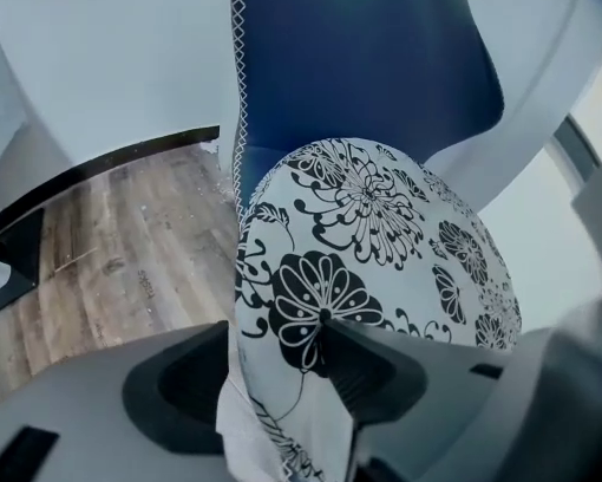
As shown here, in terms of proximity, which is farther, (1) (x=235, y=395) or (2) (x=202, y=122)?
(2) (x=202, y=122)

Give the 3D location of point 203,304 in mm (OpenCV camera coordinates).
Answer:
(-332, 224, 545)

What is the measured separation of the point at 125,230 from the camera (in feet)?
1.807

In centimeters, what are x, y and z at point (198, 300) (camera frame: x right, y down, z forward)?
(-35.1, 21.3, 54.5)

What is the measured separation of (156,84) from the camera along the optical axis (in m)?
0.494

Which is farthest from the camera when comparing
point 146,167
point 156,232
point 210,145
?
point 210,145

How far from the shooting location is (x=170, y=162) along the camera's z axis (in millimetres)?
779

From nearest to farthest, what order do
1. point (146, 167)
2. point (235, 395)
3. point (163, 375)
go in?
point (163, 375), point (235, 395), point (146, 167)

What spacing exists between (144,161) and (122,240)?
20.70 inches

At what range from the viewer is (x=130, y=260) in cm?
51.2

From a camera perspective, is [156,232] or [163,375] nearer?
[163,375]

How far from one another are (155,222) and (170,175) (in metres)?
0.300

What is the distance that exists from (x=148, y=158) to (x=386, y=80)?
1.178 meters

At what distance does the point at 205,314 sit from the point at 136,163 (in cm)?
94.3

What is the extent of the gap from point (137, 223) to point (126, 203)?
0.162 meters

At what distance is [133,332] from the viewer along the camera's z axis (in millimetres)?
413

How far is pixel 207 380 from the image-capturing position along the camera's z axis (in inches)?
2.45

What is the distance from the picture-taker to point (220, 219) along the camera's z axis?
28.28 inches

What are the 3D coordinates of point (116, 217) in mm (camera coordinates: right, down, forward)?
(-838, -99, 559)

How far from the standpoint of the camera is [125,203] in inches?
23.77

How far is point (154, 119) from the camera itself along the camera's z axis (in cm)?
62.8

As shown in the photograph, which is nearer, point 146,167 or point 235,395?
point 235,395

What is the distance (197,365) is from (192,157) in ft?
3.610
